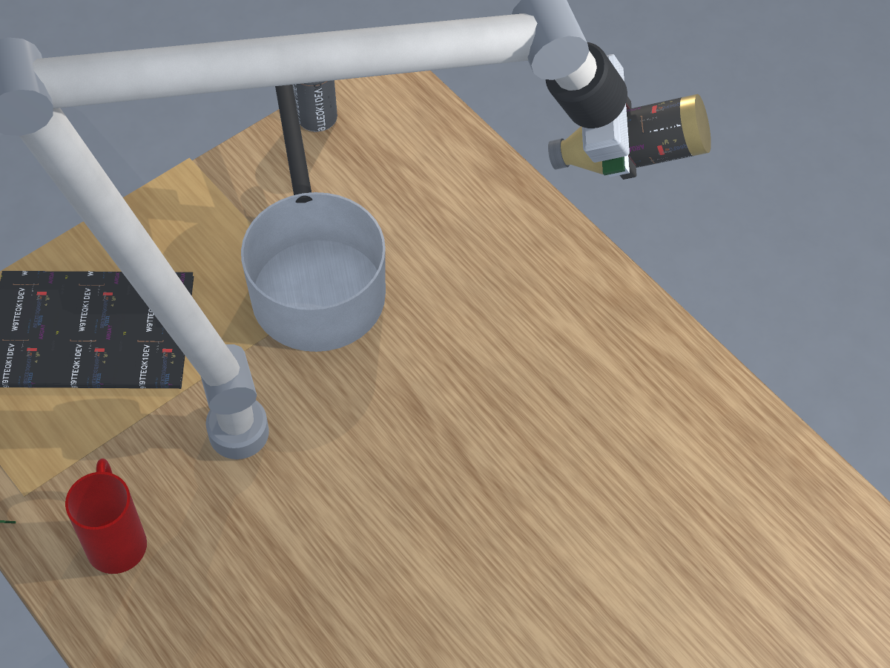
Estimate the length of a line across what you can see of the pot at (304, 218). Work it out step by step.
Physical span ~ 14.2 cm
Edge pixels: (255, 218), (374, 218)
Apparent span = 374 - 255 = 119 px
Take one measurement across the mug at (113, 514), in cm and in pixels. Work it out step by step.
Physical span ~ 6.5 cm
Edge pixels: (76, 532), (134, 505)
Apparent span = sqrt((134 - 76)**2 + (532 - 505)**2) = 64 px
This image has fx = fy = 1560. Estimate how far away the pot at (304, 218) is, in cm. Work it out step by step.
Depth = focal length * physical span / apparent span = 1560 * 14.2 / 119 = 186.2 cm
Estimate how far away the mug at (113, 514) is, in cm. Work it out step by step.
Depth = focal length * physical span / apparent span = 1560 * 6.5 / 64 = 158.4 cm
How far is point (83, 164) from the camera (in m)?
1.330
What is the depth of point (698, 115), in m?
1.520
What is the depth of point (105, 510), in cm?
172.5
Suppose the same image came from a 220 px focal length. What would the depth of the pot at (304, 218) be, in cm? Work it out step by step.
Depth = focal length * physical span / apparent span = 220 * 14.2 / 119 = 26.3 cm
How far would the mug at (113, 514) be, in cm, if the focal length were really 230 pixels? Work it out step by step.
Depth = focal length * physical span / apparent span = 230 * 6.5 / 64 = 23.4 cm
